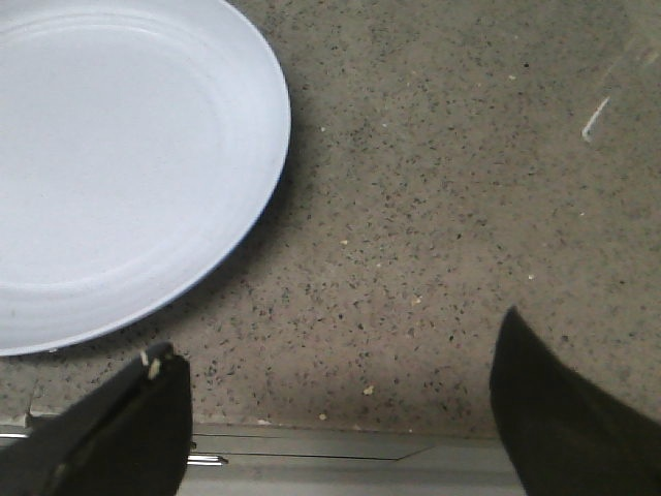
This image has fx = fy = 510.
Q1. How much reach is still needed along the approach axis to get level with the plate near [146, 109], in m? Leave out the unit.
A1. 0.192

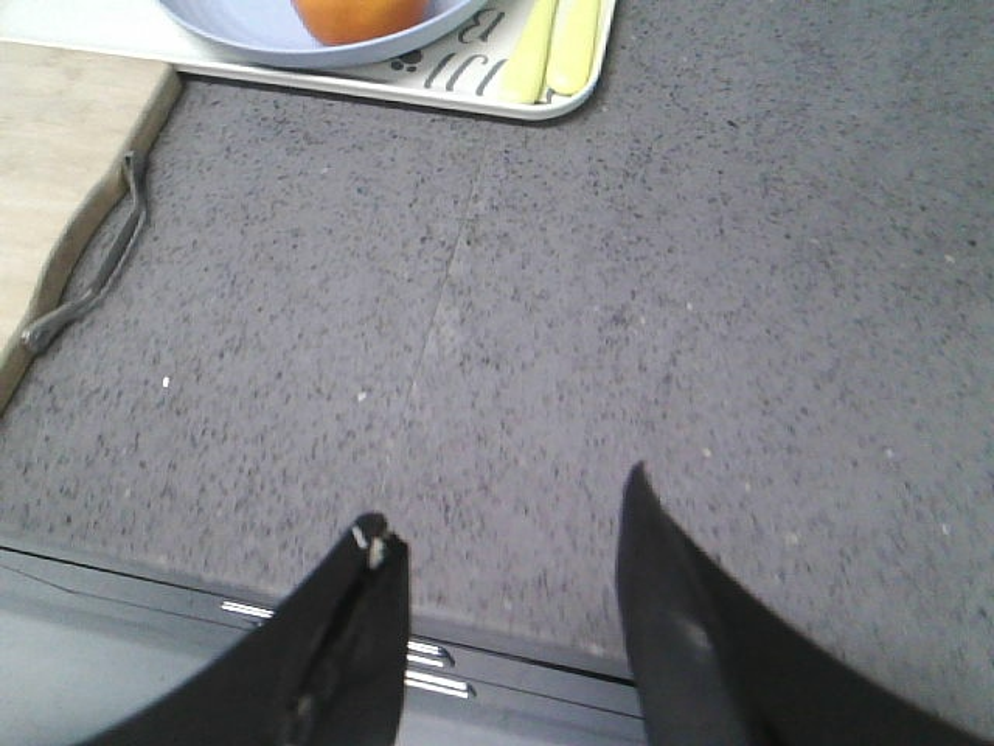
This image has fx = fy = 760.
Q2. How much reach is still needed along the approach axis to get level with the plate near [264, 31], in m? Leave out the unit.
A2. 0.376

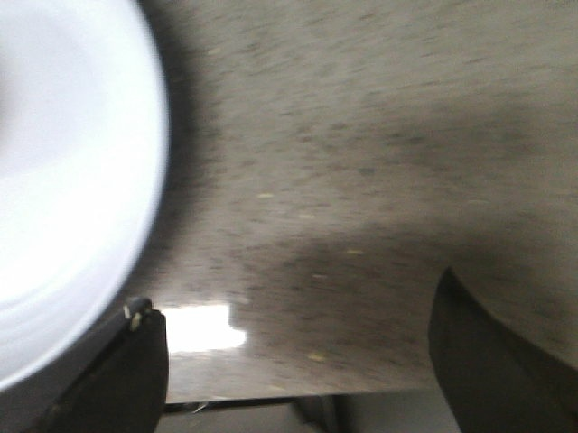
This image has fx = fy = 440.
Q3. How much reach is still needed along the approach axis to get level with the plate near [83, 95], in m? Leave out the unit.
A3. 0.121

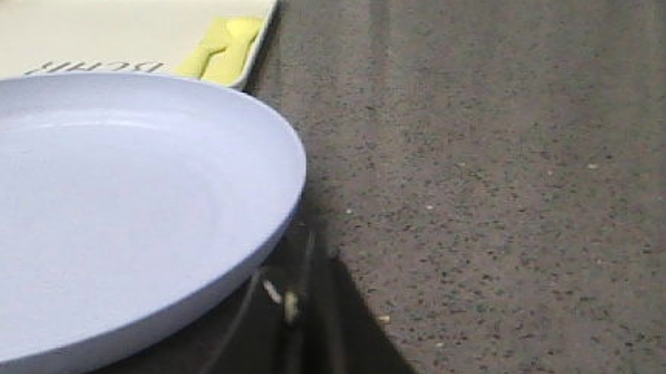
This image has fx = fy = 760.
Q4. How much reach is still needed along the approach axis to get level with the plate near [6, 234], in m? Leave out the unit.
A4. 0.177

